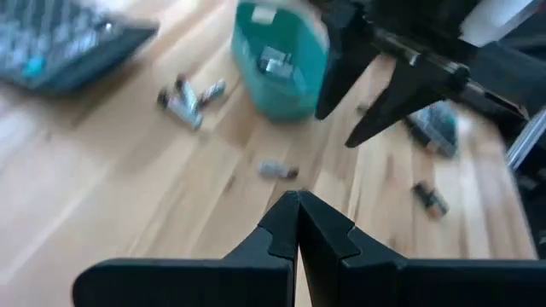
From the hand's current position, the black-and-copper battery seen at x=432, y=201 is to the right.
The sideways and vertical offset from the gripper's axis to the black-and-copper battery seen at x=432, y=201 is 7.5 inches right and 4.7 inches down.
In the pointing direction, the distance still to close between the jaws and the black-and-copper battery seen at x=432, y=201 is 8.5 inches.
